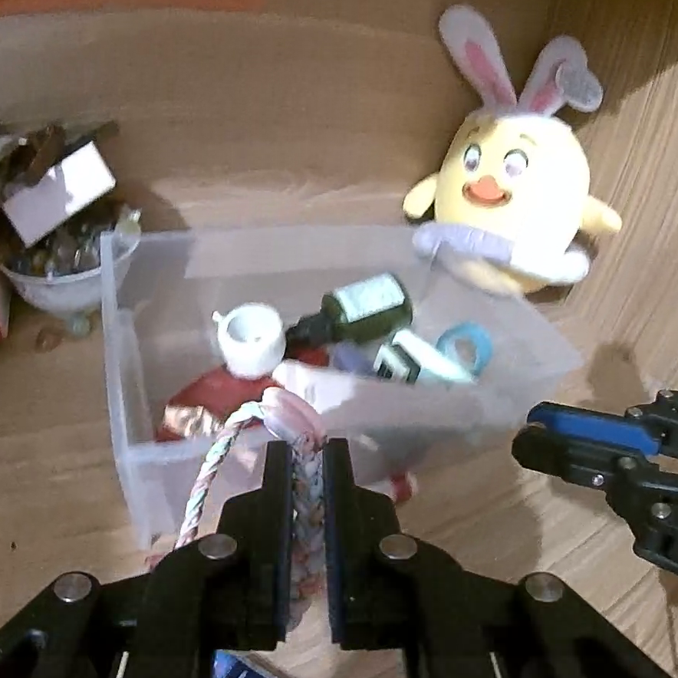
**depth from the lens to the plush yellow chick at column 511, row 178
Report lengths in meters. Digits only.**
0.360

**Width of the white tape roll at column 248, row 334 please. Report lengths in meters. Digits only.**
0.038

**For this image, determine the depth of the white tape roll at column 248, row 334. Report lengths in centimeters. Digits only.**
28.1

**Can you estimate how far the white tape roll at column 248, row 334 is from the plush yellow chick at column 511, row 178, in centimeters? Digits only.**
26.1

